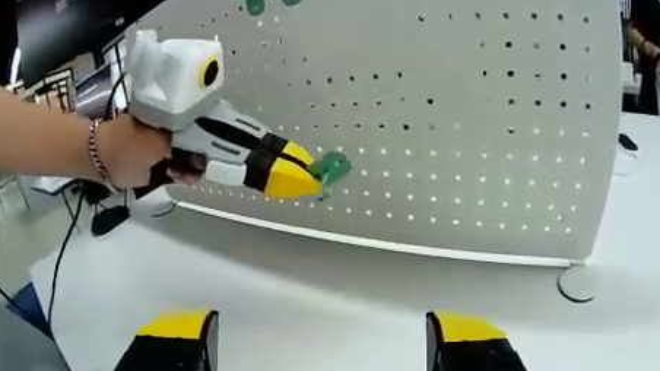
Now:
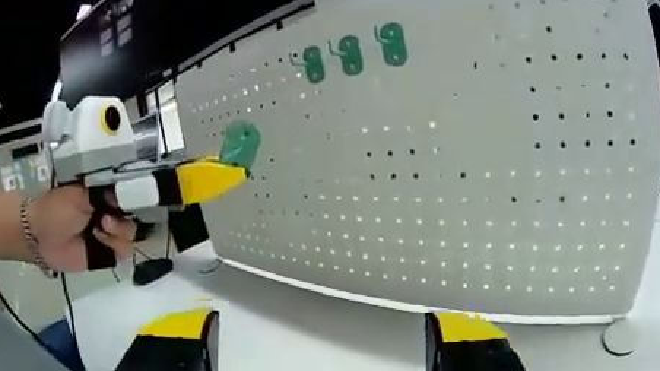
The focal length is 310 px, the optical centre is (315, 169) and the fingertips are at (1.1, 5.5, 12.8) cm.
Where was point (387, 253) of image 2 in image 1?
[346, 185]
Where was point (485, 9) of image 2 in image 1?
out of view
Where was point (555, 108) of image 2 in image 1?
[510, 41]
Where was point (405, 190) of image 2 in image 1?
[362, 118]
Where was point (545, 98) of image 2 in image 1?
[498, 30]
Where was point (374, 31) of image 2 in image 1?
out of view
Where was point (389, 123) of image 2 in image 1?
[341, 50]
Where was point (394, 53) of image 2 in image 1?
out of view
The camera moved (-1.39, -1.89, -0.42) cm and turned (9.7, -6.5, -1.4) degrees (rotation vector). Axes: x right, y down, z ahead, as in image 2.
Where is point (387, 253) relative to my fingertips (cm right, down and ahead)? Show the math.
Same point in image 1: (346, 185)
Lens distortion: too large to triangulate
Estimated depth ≈ 35.9 cm
Right of the camera ≈ 8.7 cm
Down from the camera ≈ 10.2 cm
From the fingertips = (right, down, depth) − fingertips = (8.7, 10.2, 35.9) − (1.1, 5.5, 12.8) = (7.6, 4.7, 23.1) cm
Is that point where the fingertips would close? no
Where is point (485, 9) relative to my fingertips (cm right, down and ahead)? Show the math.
Same point in image 1: out of view, so can't triangulate
Estimated depth ≈ 22.4 cm
Right of the camera ≈ 15.5 cm
Down from the camera ≈ -14.6 cm
From the fingertips = (right, down, depth) − fingertips = (15.5, -14.6, 22.4) − (1.1, 5.5, 12.8) = (14.4, -20.1, 9.6) cm
Is that point where the fingertips would close? no
